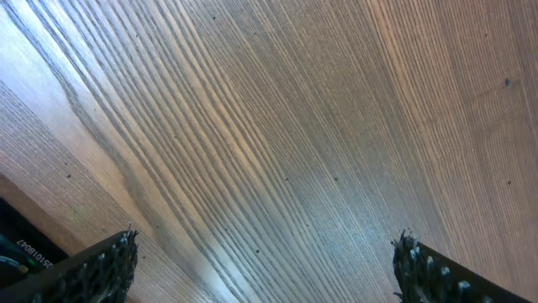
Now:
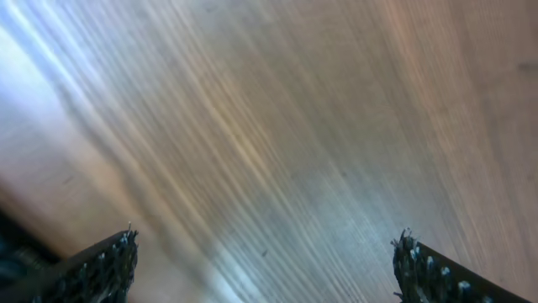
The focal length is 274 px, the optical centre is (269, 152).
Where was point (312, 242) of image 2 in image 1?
[303, 242]
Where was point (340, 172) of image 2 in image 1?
[332, 176]
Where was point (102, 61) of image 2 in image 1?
[109, 62]
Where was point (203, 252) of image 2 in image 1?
[199, 248]
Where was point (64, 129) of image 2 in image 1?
[69, 125]
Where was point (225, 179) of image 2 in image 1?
[223, 179]
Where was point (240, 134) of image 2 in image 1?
[239, 136]
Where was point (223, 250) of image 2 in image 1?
[218, 247]
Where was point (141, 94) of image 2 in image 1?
[145, 95]
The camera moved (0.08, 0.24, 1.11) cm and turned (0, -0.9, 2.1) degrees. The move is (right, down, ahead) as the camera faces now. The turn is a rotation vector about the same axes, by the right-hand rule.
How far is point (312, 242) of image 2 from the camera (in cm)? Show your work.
Match in image 1: (303, 242)
Lens distortion: small
Without the rotation = (303, 242) rotated by (0, 0.9, -2.1) degrees = (311, 241)
Disparity in x = 311 − 312 = -1 px, too small to triangulate
Estimated depth ≈ 27.6 cm
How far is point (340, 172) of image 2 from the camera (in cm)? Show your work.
Match in image 1: (332, 176)
Lens distortion: small
Without the rotation = (332, 176) rotated by (0, 0.9, -2.1) degrees = (337, 174)
Disparity in x = 337 − 340 = -3 px, too small to triangulate
Estimated depth ≈ 24.8 cm
